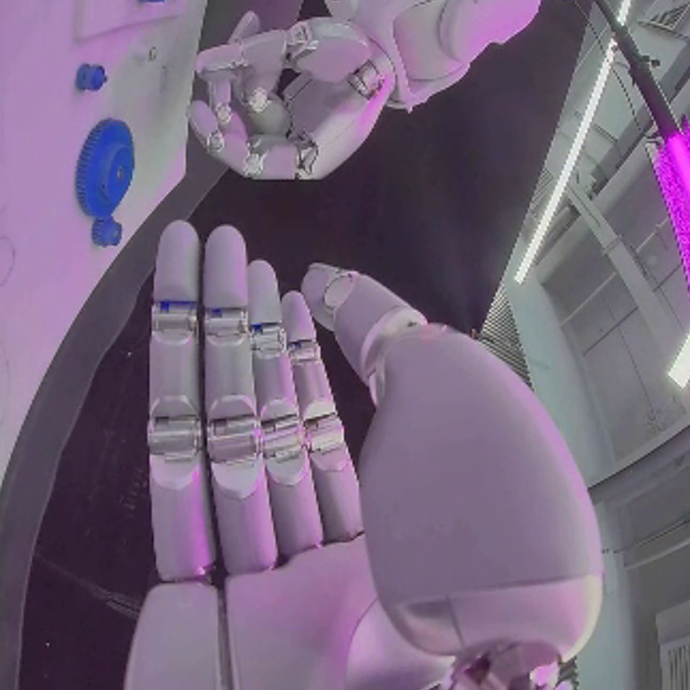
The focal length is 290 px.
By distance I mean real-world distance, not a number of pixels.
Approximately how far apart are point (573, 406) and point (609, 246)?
1.116m

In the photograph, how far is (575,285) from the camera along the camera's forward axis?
229.8cm

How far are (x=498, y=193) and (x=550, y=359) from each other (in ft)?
5.441

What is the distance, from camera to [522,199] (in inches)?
33.12

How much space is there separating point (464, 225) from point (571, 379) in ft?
6.476

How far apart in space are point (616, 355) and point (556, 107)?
2.170 metres

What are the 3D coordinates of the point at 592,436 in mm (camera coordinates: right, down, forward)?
(2053, 590, 1778)

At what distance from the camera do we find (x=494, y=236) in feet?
2.988

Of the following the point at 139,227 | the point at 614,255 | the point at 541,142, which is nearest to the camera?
the point at 139,227

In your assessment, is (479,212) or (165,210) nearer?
(165,210)

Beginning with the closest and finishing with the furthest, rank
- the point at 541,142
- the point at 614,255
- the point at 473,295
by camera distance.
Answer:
the point at 541,142
the point at 473,295
the point at 614,255

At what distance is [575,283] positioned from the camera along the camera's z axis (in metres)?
2.292

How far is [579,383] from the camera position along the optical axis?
6.691 ft

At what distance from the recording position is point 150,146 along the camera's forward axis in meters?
0.226

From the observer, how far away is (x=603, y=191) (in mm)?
1913

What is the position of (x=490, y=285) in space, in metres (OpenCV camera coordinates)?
(0.566, -0.195, 1.031)

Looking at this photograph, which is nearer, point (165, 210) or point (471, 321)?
point (165, 210)

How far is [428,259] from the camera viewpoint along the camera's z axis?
0.942 m

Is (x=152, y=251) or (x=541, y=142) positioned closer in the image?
(x=152, y=251)

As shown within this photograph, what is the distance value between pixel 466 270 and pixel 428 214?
9.82 inches

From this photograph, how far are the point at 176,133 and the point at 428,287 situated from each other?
892 mm

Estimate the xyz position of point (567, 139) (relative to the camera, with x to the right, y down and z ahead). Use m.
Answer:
(2.336, -1.846, 2.241)

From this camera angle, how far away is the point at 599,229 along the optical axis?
1.733 meters
